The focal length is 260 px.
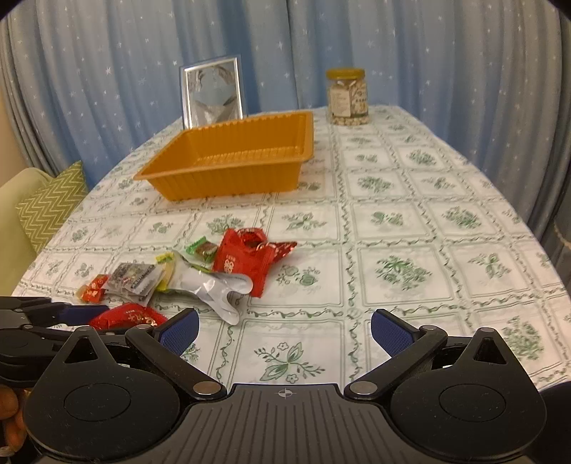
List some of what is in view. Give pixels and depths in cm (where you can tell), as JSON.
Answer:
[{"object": "yellow lid", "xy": [345, 74], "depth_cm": 50.6}, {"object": "green cushion", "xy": [53, 203]}]

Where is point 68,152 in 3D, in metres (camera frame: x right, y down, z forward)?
(-1.112, -0.485, 0.972)

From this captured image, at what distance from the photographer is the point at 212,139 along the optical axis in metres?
0.496

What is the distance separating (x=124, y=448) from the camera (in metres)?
0.032

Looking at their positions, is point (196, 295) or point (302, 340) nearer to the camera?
point (302, 340)

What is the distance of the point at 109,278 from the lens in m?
0.256

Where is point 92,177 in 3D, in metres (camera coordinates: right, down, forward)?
(-0.969, -0.349, 1.058)

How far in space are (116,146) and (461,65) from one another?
4.666 feet

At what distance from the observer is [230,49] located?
719mm

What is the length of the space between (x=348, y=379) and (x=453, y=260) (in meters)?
0.162

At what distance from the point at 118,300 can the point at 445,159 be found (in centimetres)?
54.3

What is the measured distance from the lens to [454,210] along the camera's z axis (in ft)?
0.965

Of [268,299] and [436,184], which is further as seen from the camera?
[436,184]

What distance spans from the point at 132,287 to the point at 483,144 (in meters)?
1.134

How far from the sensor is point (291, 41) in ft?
2.156

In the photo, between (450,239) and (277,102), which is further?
(277,102)

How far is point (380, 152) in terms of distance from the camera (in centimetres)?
43.5

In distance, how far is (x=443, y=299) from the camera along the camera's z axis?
20.2 cm
